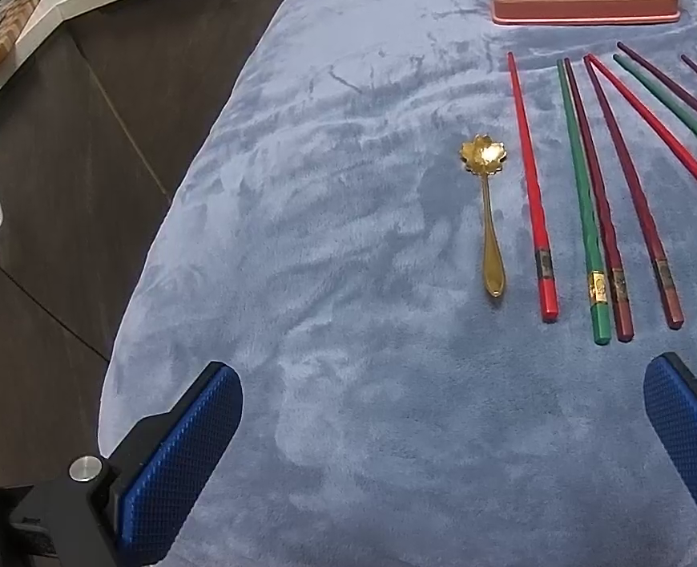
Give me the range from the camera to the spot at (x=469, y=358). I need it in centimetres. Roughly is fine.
23
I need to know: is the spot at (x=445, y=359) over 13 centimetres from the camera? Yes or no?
yes
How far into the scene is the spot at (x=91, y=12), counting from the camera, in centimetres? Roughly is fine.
74
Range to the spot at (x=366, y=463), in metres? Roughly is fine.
0.22
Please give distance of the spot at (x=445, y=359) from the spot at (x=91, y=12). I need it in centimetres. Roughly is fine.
91
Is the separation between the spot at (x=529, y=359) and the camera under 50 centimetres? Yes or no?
yes
